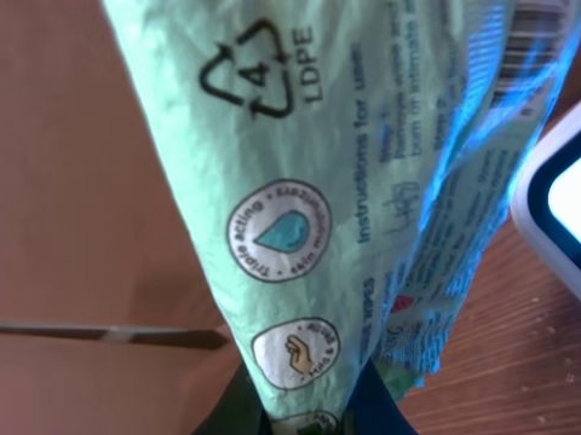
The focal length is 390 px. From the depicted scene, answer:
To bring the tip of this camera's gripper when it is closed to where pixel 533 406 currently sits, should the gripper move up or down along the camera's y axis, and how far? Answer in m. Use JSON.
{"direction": "down", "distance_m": 0.067}

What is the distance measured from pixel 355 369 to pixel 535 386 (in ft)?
0.645

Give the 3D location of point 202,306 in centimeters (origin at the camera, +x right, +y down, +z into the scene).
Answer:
(-10.8, 11.1, 49.3)

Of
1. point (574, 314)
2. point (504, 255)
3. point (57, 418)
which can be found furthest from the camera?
point (57, 418)

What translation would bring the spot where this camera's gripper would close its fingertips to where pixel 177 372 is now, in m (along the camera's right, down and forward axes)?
(-0.217, 0.261, 0.656)

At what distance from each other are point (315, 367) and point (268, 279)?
17 mm

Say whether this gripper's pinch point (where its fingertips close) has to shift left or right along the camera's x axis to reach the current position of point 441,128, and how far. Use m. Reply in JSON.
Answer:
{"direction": "right", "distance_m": 0.020}

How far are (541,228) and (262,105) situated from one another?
0.125 m

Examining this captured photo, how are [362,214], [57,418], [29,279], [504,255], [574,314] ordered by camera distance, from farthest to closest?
[57,418] > [29,279] > [504,255] > [574,314] > [362,214]

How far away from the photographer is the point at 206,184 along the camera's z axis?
0.169ft

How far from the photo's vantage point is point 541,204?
0.133m

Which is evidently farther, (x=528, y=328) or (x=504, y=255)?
(x=504, y=255)

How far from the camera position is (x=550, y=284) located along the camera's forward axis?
0.679 ft

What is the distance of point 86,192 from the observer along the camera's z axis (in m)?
0.307

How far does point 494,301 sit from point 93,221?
0.312 metres

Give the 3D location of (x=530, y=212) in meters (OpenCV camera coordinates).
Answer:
(0.085, -0.002, 0.136)

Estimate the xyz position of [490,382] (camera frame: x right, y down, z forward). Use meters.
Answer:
(0.118, 0.097, 0.225)

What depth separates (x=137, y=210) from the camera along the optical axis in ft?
1.083

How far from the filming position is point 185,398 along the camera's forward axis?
73.7 centimetres

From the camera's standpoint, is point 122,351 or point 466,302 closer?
point 466,302

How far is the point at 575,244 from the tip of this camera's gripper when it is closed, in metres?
0.100

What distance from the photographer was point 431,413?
0.257 metres

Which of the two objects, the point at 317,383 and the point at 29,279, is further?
the point at 29,279

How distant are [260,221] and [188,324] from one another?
527 millimetres

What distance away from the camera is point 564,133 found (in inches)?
4.99

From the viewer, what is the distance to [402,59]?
0.171 ft

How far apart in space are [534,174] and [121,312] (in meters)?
0.481
